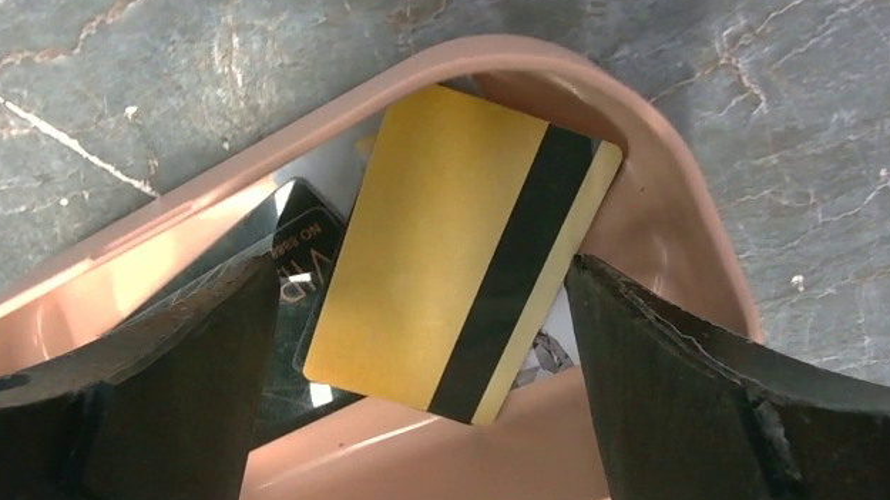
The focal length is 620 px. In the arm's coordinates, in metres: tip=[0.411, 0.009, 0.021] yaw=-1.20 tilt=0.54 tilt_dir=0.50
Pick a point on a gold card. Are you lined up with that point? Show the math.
Gold card: pixel (487, 183)
Where the gripper would land: (421, 267)
Offset right in the image ≈ 0.015 m
Offset up in the image ≈ 0.022 m
Image right, in the arm's axes = (cos(yaw), sin(yaw)) = (cos(-1.20), sin(-1.20)) = (0.362, -0.932)
Image up, in the arm's axes = (-sin(yaw), cos(yaw)) = (0.932, 0.362)
Move = offset right × image right + offset up × image up = 0.015 × (0.362, -0.932) + 0.022 × (0.932, 0.362) = (0.026, -0.006) m
New position = tip + move = (0.411, 0.009) + (0.026, -0.006) = (0.437, 0.003) m
Distance to move = √(0.026² + (-0.006)²) = 0.027 m
Lined up (within 0.02 m)? 0.027 ≥ 0.02, so no
